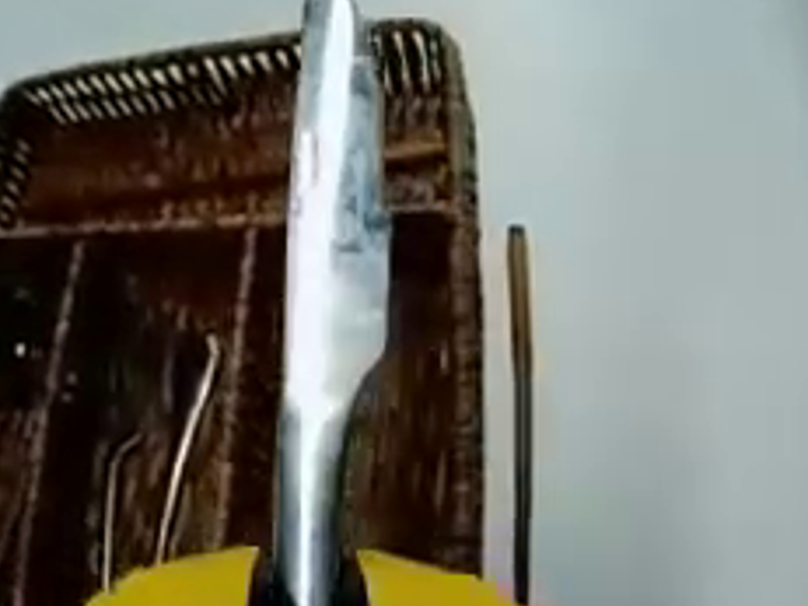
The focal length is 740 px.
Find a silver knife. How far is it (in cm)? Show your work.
Location: (337, 215)
Opposite edges: (284, 364), (372, 368)
Apparent size = √((372 - 284)² + (368 - 364)²) = 88 px
True size ≈ 1.5 cm
Depth = focal length · true size / apparent size = 740 · 1.5 / 88 = 12.6 cm
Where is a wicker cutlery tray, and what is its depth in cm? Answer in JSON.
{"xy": [113, 239], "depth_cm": 32.6}
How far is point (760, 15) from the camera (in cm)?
33.7
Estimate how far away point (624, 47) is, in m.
0.352
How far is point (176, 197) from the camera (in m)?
0.374
